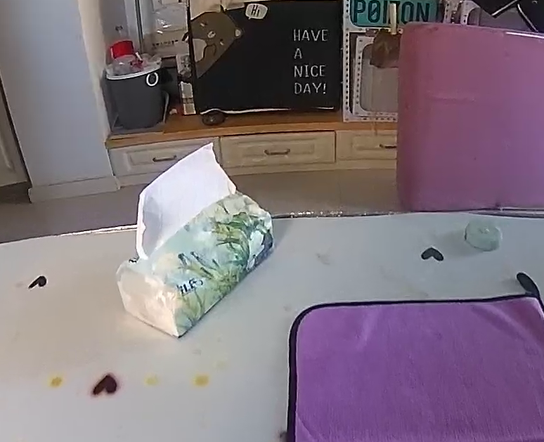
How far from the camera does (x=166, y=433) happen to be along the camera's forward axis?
0.439m

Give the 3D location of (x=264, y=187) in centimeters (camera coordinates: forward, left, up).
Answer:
(219.0, 3.2, 14.1)

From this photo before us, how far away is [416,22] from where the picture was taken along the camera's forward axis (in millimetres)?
1889

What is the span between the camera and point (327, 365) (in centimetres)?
48.7

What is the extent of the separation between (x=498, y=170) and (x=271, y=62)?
3.260ft

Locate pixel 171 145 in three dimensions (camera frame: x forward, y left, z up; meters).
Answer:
(2.227, 0.433, 0.335)

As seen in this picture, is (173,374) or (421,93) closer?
(173,374)

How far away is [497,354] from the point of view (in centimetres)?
47.8

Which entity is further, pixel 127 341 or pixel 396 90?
pixel 396 90

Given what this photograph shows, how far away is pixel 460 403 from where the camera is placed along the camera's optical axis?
0.434m

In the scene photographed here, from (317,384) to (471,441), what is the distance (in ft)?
0.497

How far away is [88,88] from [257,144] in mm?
762

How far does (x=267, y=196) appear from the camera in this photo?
2127 mm

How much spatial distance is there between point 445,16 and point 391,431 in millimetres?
1842

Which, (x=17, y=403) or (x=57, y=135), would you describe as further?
(x=57, y=135)

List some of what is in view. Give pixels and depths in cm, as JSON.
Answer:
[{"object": "small pale round lid", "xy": [482, 235], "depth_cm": 63.2}, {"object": "tissue box", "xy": [196, 284], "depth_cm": 52.1}, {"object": "towel", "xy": [438, 407], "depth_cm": 43.3}]

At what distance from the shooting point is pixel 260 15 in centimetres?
198.9

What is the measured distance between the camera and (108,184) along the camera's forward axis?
2319 millimetres
